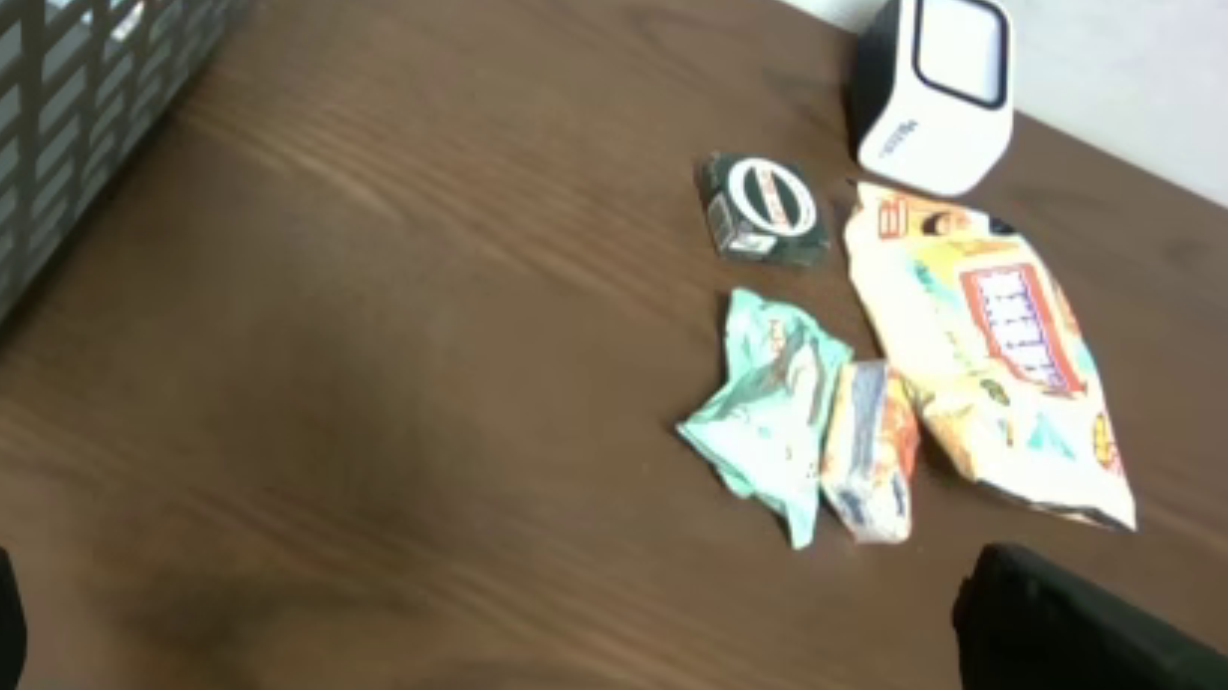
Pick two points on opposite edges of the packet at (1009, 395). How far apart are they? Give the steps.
Real size ≈ 19.1 cm
Endpoints: (910, 196), (1069, 514)
Size in the image = sqrt((1069 - 910)^2 + (514 - 196)^2) = 356 px
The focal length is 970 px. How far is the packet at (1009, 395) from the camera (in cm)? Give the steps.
Distance from the camera = focal length * real size / size in the image = 970 * 19.1 / 356 = 52.0 cm
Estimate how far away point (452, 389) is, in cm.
44.1
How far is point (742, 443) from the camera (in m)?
0.438
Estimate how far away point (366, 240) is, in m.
0.474
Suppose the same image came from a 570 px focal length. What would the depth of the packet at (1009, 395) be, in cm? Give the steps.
Distance from the camera = focal length * real size / size in the image = 570 * 19.1 / 356 = 30.6 cm
